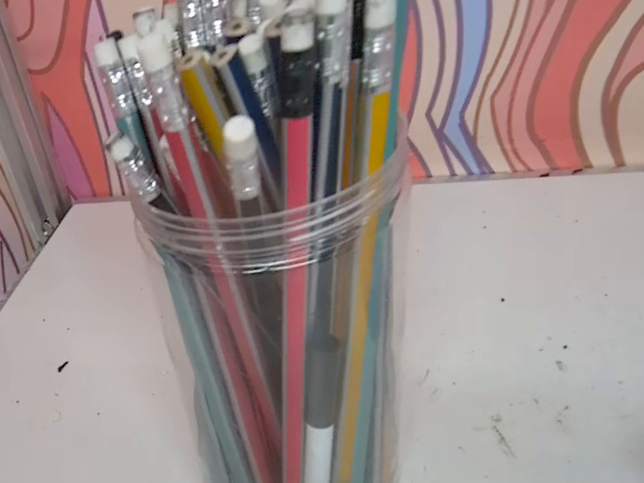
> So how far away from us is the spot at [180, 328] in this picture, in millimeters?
179 millimeters
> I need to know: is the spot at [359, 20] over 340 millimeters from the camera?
Nope
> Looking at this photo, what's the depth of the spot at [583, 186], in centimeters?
43.8 centimeters
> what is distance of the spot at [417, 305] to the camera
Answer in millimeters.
355 millimeters
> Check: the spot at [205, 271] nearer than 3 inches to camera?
Nope
